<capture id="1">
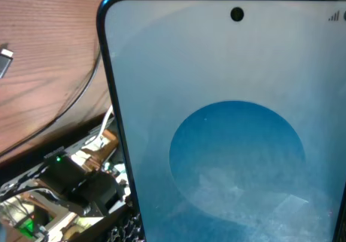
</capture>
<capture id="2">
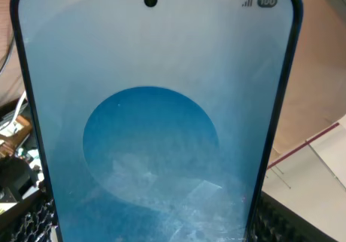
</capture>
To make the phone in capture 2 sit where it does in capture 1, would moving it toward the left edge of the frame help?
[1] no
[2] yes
[1] no
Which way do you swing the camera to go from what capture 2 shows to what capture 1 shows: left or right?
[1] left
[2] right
[1] left
